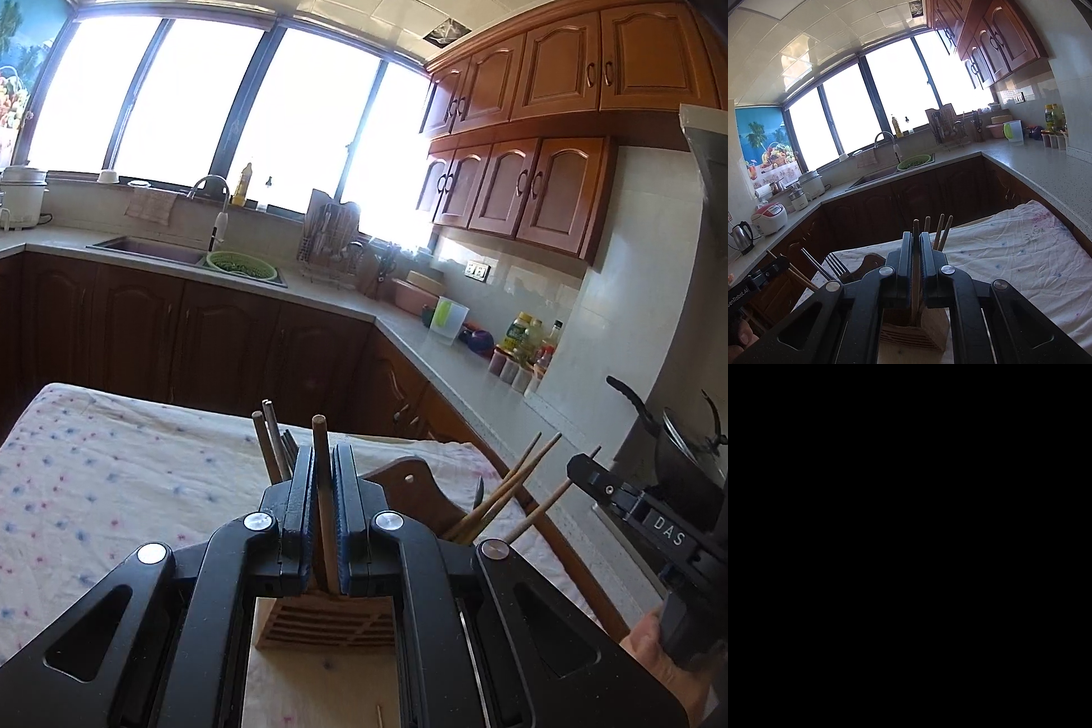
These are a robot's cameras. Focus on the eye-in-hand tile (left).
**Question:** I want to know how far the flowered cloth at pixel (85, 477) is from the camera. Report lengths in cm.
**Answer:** ~27cm

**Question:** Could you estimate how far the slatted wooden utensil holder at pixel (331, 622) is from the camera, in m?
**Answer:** ~0.19m

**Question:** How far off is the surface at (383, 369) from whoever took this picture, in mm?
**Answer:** ~1186mm

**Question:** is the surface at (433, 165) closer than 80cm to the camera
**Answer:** No

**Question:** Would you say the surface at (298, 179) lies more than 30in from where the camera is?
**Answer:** Yes

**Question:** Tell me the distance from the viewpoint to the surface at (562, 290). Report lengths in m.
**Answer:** ~1.16m

